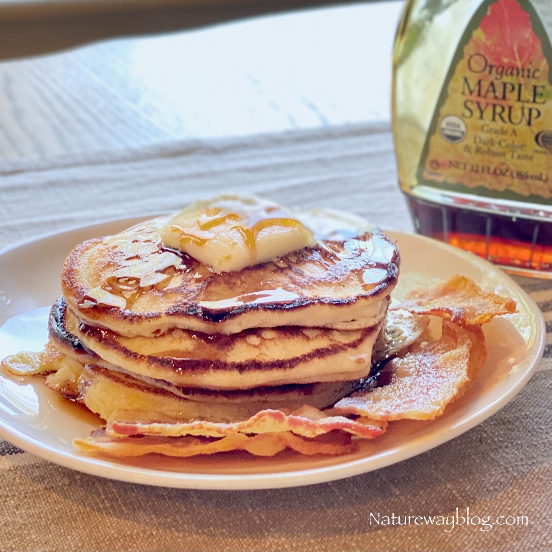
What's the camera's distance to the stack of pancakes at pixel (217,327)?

About 34.8 cm.

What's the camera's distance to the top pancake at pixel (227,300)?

About 35.6 cm.

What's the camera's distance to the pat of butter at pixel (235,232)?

About 37.2 cm.

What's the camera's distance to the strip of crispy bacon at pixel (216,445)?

About 32.8 cm.

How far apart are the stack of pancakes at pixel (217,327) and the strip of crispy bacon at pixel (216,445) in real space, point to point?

My estimate is 3.9 cm.

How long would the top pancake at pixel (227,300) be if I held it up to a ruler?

Approximately 10.8 cm.

